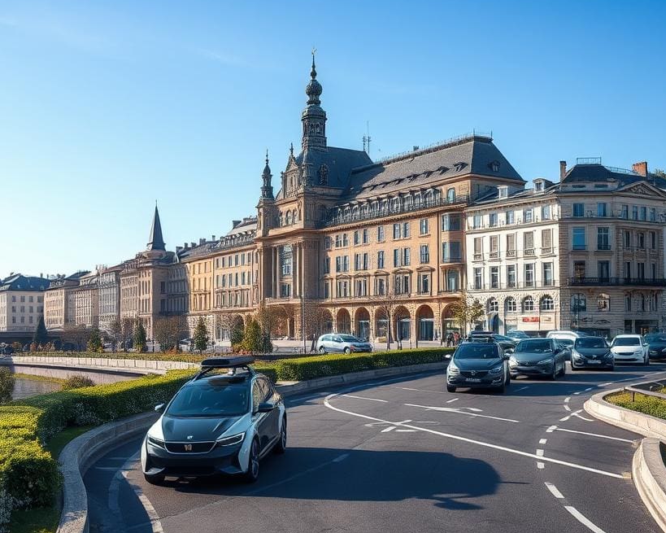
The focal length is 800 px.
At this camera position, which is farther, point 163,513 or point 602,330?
point 602,330

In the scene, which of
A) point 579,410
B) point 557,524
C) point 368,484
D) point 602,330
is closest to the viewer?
point 557,524

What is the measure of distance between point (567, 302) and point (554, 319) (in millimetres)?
1847

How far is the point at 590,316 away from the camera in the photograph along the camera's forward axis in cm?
6977

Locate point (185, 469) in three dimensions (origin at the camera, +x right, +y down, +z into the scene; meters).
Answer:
(-2.23, 3.08, 12.11)

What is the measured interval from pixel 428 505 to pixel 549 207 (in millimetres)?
63834

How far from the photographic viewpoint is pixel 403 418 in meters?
20.2

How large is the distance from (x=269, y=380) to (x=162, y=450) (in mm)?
3817

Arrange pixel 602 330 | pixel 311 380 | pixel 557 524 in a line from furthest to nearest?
pixel 602 330
pixel 311 380
pixel 557 524

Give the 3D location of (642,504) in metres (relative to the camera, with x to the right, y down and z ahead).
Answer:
(4.24, 3.26, 11.14)

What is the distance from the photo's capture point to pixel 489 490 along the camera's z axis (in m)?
11.9

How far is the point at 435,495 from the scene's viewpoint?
11630mm

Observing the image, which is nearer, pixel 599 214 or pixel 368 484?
pixel 368 484

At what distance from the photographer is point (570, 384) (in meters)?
29.8

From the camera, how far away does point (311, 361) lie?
31584 millimetres

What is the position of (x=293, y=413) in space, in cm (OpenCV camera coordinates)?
(-111, 408, 2222)

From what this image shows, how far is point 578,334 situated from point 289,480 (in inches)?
1525

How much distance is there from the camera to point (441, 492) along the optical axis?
1180 cm

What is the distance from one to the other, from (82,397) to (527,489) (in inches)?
428

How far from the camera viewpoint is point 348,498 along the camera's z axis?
37.8 feet

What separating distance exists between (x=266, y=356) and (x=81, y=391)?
37066 mm

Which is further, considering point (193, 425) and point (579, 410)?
point (579, 410)

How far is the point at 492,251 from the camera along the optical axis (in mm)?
76430
